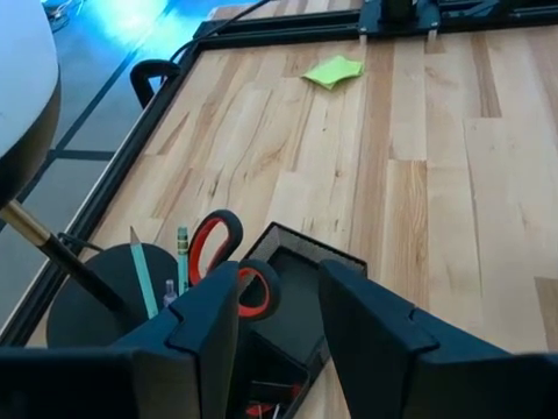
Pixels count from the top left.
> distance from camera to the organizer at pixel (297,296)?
About 37cm.
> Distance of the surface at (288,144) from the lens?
About 52cm.
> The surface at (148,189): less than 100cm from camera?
Yes.
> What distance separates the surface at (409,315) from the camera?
About 7cm.
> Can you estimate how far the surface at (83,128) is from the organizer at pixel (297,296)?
About 221cm.
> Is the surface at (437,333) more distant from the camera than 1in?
Yes.
